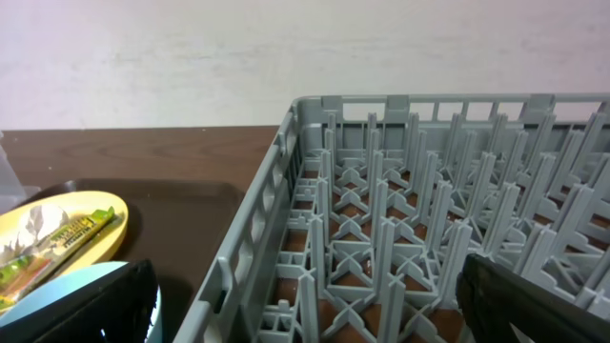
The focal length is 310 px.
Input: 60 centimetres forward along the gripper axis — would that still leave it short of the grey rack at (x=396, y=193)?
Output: no
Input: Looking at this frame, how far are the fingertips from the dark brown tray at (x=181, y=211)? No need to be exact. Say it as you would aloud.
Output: thirty-four centimetres
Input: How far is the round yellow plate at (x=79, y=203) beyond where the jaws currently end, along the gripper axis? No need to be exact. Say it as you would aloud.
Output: twenty-seven centimetres
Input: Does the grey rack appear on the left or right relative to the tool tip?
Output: right
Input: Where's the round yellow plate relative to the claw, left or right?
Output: left
